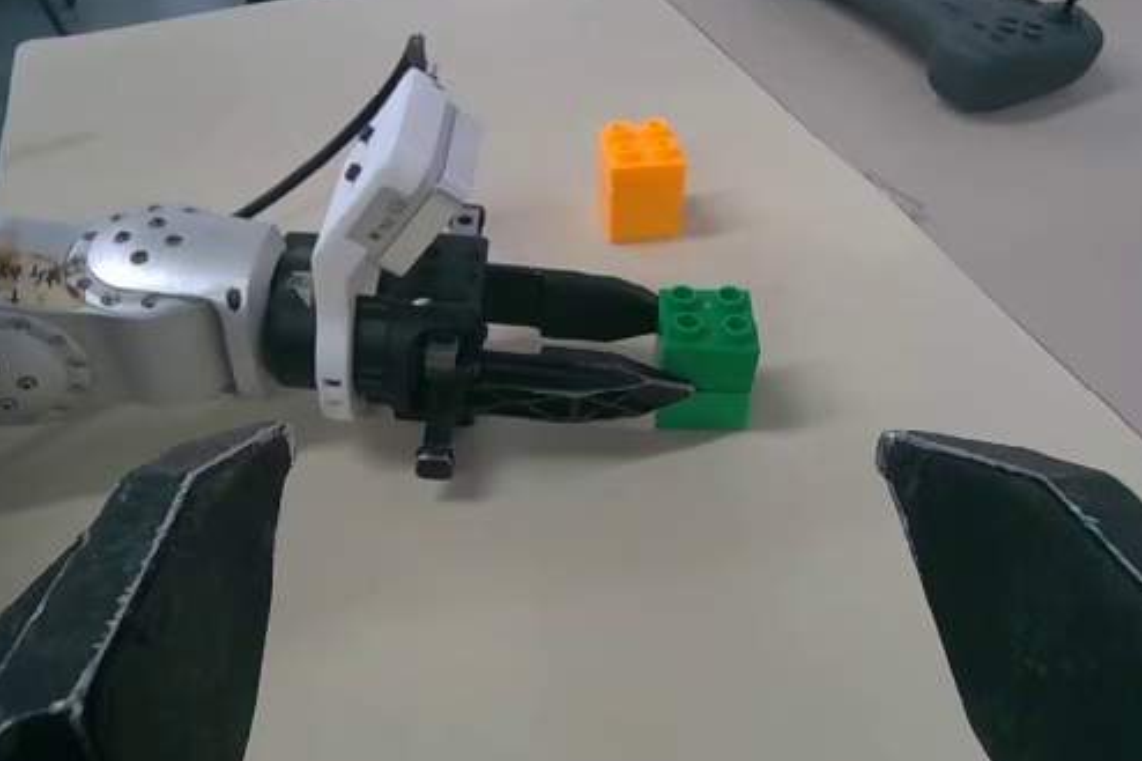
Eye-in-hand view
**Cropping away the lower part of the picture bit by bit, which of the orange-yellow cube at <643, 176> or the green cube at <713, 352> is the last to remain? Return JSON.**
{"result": "the orange-yellow cube"}

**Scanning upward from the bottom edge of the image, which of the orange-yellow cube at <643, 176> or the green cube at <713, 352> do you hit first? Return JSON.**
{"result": "the green cube"}

